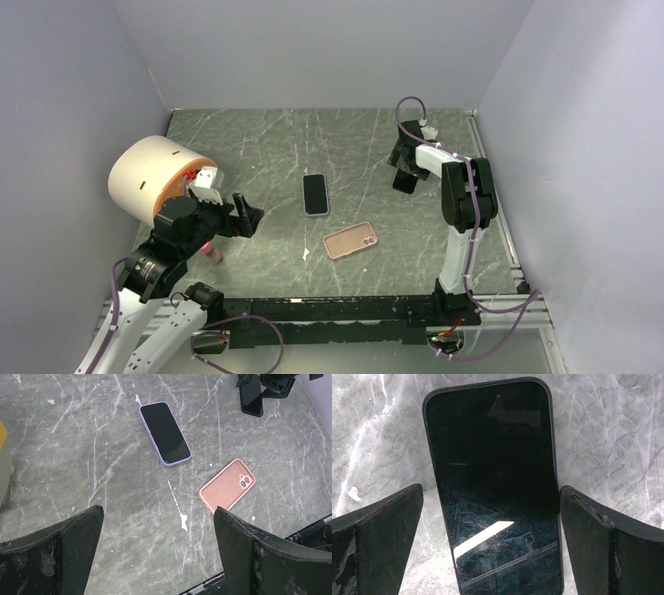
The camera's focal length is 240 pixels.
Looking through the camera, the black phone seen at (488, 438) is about 14.2 cm away.
